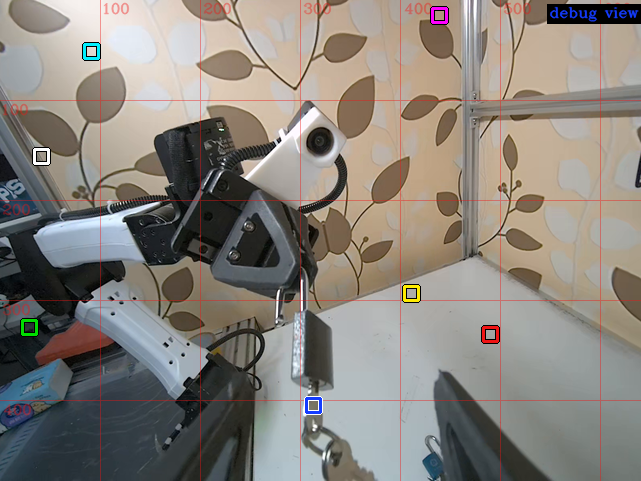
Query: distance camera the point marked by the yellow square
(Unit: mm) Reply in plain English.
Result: I'd say 748 mm.
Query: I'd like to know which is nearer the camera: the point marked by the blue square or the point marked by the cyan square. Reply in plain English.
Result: The point marked by the blue square.
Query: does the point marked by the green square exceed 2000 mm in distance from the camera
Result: no
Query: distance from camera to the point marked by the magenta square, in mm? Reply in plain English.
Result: The camera is 643 mm from the point marked by the magenta square.
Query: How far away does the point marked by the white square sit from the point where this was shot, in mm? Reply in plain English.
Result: Approximately 599 mm.
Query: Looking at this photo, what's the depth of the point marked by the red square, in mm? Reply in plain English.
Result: The depth is 567 mm.
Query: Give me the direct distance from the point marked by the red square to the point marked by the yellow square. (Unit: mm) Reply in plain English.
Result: Roughly 221 mm.
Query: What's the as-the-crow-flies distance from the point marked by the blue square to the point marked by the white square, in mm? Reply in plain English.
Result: My estimate is 791 mm.
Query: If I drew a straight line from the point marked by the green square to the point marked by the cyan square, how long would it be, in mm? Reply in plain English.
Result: approx 987 mm
